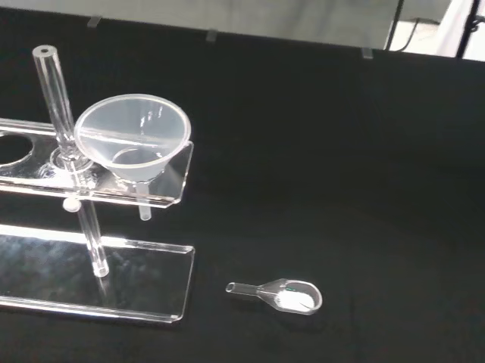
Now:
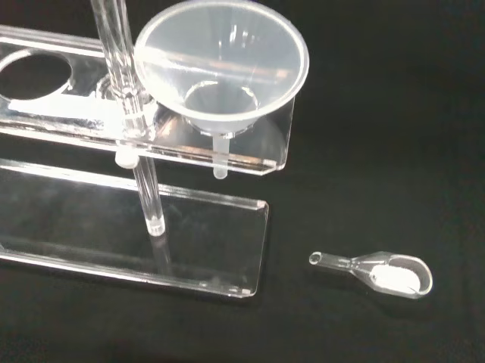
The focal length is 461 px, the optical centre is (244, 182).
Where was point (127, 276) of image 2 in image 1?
[77, 310]
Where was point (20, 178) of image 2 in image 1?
out of view
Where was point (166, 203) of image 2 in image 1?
[110, 251]
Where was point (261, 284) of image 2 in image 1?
[187, 311]
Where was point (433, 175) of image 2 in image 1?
[327, 221]
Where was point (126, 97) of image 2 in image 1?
[71, 160]
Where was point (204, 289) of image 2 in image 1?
[140, 317]
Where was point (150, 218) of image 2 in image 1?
[95, 261]
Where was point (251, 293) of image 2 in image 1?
[178, 317]
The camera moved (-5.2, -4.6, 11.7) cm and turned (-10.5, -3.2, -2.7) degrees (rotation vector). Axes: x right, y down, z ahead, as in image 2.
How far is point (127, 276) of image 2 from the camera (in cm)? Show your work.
Same point in image 1: (77, 310)
Lens distortion: small
With the camera's turn undone = (77, 310) rotated by (10.5, 3.2, 2.7) degrees = (107, 214)
Shift in y = 214 − 276 = -62 px
Pixels from centre = 214 − 182 = 32 px
Depth = (focal length × move down − pixels from centre × move ahead) ÷ shift = (461 × (-4.6) − 32 × 11.7) ÷ (-62) = (-2120.6 − 374.4) ÷ (-62) = -2495 ÷ (-62) = 40.2 cm
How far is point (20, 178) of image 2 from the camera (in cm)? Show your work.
Same point in image 1: out of view, so can't triangulate
Depth ≈ 44.7 cm
